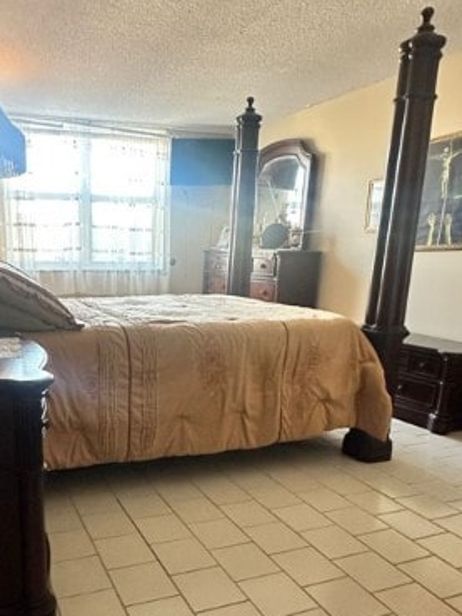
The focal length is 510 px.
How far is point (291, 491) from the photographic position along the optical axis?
8.03 ft

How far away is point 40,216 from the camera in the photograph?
17.7ft

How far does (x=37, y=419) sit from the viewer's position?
3.97 ft

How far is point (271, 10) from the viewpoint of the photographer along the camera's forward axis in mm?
3300

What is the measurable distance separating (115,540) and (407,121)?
2393 mm

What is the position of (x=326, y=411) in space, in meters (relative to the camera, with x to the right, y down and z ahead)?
(0.48, 0.57, 2.82)

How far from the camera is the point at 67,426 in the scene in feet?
6.98

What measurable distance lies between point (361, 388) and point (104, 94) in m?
3.46

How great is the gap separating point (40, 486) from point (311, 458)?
6.36 feet

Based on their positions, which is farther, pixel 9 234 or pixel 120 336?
pixel 9 234

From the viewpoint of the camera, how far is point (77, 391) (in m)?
2.14

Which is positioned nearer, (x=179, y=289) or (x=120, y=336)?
(x=120, y=336)

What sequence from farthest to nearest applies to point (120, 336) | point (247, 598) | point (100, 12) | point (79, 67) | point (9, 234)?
point (9, 234) → point (79, 67) → point (100, 12) → point (120, 336) → point (247, 598)

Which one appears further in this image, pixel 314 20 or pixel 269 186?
pixel 269 186

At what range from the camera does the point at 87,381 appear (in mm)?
2152

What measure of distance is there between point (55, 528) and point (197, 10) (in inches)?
115

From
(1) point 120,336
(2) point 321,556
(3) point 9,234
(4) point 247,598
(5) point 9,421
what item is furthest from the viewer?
(3) point 9,234

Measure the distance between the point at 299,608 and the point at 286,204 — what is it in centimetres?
454

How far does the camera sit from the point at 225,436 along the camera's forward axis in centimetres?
252

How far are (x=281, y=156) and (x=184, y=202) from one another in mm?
1248

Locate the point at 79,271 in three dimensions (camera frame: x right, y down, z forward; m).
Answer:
(-1.71, -0.39, 5.62)

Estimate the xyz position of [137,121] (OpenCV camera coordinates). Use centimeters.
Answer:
(-105, -194, 575)

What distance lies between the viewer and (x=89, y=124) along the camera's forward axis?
560 centimetres
